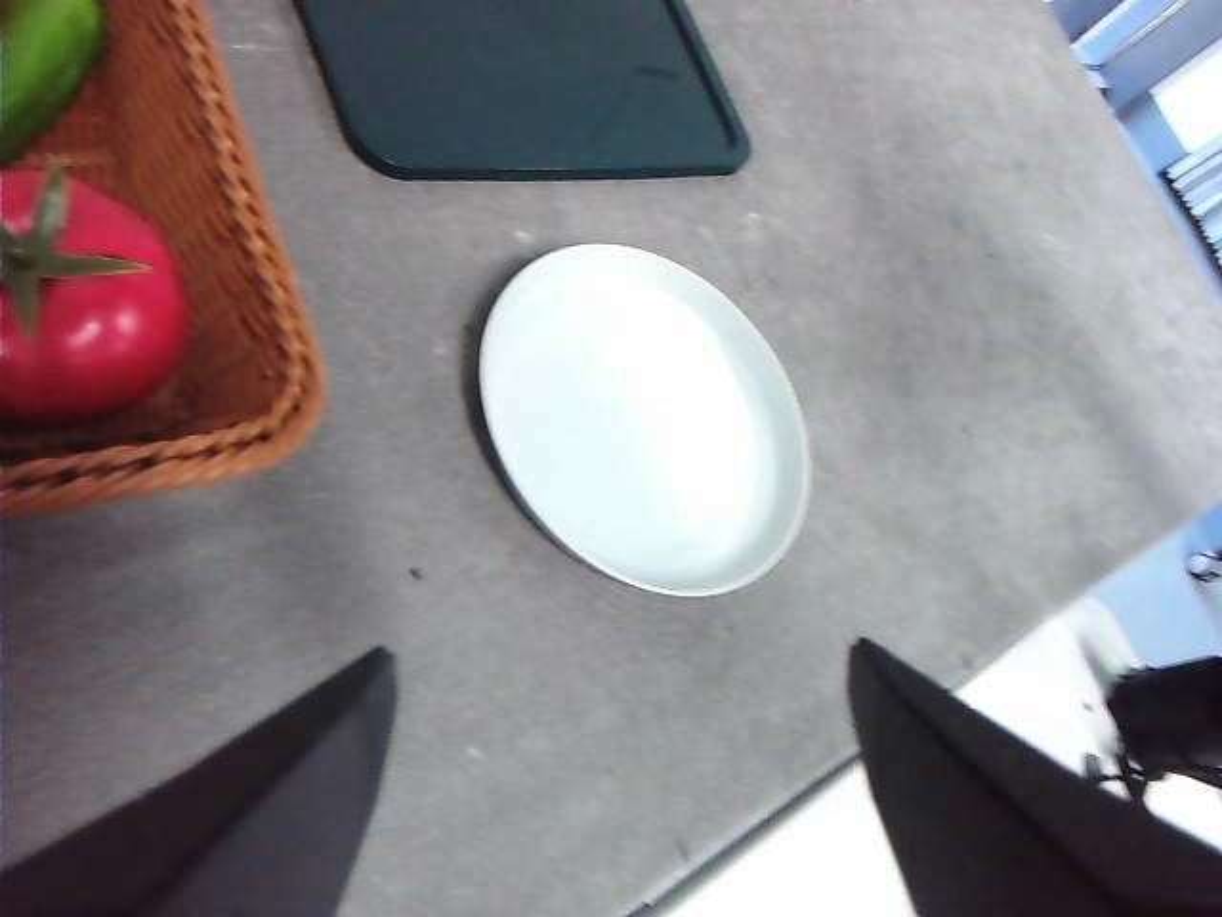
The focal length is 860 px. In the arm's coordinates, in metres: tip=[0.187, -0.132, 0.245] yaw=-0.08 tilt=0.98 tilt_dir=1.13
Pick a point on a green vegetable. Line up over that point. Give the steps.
Green vegetable: pixel (39, 58)
Where the gripper would land: (321, 848)
Gap right in the image: about -0.152 m
Gap up in the image: about 0.245 m
Image right, in the arm's axes = (cos(yaw), sin(yaw)) = (cos(-0.08), sin(-0.08)) = (0.997, -0.080)
Image up, in the arm's axes = (-sin(yaw), cos(yaw)) = (0.080, 0.997)
Move = gap right * image right + gap up * image up = -0.152 * (0.997, -0.080) + 0.245 * (0.080, 0.997) = (-0.132, 0.256) m
Goal = tip + move = (0.187, -0.132) + (-0.132, 0.256) = (0.055, 0.124) m
Distance to move = sqrt((-0.132)^2 + 0.256^2) = 0.288 m
Lined up before the move (within 0.02 m)? 0.288 >= 0.02, so no
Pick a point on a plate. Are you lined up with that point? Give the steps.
Plate: pixel (644, 413)
Where the gripper would land: (321, 848)
Gap right in the image: about 0.123 m
Gap up in the image: about 0.206 m
Image right, in the arm's axes = (cos(yaw), sin(yaw)) = (cos(-0.08), sin(-0.08)) = (0.997, -0.080)
Image up, in the arm's axes = (-sin(yaw), cos(yaw)) = (0.080, 0.997)
Move = gap right * image right + gap up * image up = 0.123 * (0.997, -0.080) + 0.206 * (0.080, 0.997) = (0.139, 0.196) m
Goal = tip + move = (0.187, -0.132) + (0.139, 0.196) = (0.326, 0.064) m
Distance to move = sqrt(0.139^2 + 0.196^2) = 0.240 m
Lined up (within 0.02 m)? 0.240 >= 0.02, so no
